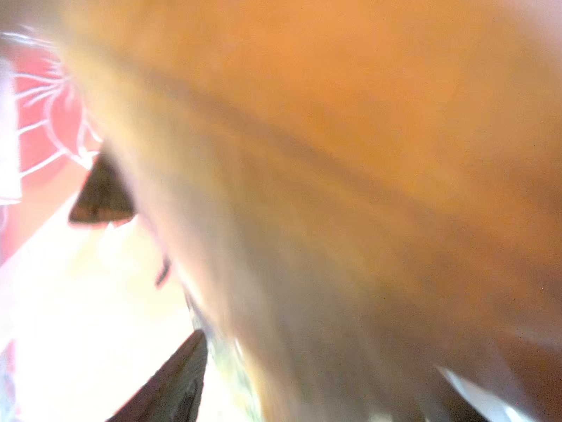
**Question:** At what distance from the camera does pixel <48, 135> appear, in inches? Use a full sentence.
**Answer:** From the lens, pixel <48, 135> is about 20.0 inches away.

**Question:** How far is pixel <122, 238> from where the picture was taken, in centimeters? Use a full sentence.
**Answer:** The camera sees pixel <122, 238> at a depth of 55.3 centimeters.

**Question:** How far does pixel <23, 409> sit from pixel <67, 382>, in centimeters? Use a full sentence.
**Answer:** The real-world distance between pixel <67, 382> and pixel <23, 409> is approximately 7.2 centimeters.

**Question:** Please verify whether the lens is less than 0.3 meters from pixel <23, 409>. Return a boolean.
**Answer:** False

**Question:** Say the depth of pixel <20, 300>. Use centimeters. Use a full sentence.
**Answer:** The depth of pixel <20, 300> is 49.3 centimeters.

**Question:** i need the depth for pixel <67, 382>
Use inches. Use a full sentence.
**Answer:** From the lens, pixel <67, 382> is about 20.4 inches away.

